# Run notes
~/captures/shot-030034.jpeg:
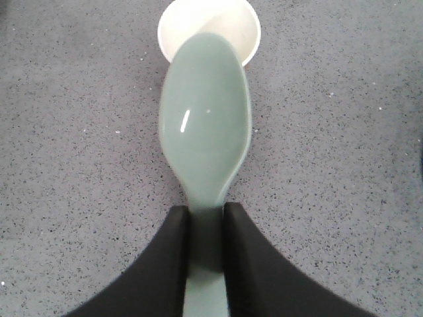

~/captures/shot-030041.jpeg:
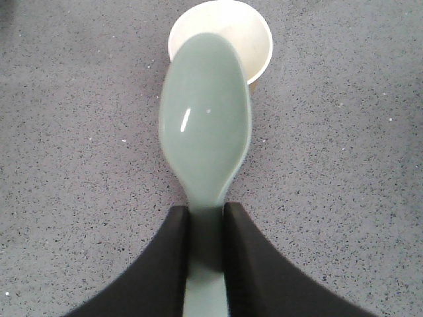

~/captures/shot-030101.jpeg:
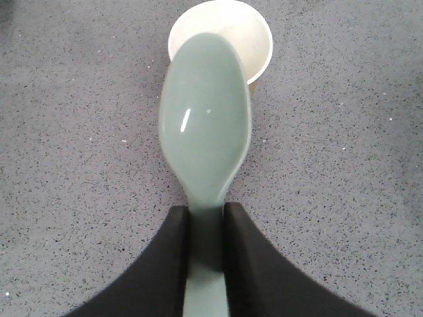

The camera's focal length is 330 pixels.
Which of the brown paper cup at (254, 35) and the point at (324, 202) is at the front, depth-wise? brown paper cup at (254, 35)
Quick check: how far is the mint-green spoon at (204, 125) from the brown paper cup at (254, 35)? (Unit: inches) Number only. 7.4
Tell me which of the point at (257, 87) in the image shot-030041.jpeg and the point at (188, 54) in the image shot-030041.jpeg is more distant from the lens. point at (257, 87) in the image shot-030041.jpeg
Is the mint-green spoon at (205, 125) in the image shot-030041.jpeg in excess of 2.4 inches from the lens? Yes
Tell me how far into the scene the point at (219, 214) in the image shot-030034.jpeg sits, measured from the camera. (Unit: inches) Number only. 4.6
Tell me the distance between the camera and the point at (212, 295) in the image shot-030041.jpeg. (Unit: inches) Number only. 4.5
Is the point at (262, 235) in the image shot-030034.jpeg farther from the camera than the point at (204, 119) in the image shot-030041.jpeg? No
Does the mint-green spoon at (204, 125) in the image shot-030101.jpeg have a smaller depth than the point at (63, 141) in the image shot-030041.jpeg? Yes
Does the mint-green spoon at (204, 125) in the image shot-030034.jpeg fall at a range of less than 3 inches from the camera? No
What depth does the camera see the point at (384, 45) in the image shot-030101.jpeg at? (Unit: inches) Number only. 16.4
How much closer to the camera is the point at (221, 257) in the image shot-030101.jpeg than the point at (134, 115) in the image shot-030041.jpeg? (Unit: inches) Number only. 11.1
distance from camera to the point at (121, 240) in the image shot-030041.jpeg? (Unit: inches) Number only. 13.6
